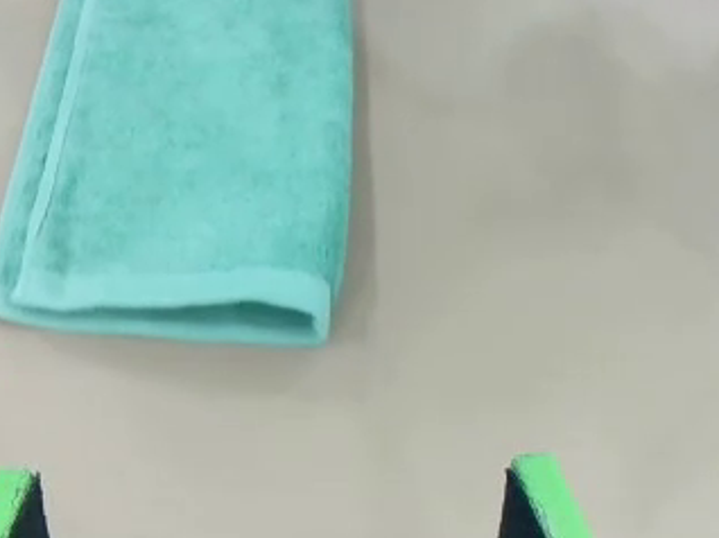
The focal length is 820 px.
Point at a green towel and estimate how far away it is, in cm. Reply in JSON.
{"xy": [177, 200], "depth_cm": 40.6}
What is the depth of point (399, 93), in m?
0.448
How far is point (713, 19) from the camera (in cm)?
48.9
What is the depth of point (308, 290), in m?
0.372
